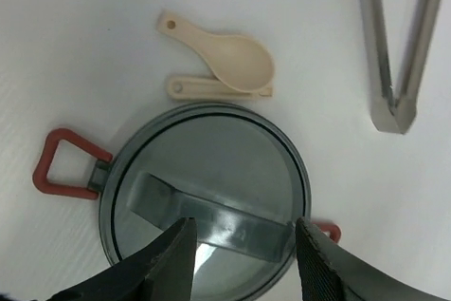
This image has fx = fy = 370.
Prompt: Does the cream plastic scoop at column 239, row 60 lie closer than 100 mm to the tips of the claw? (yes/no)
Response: no

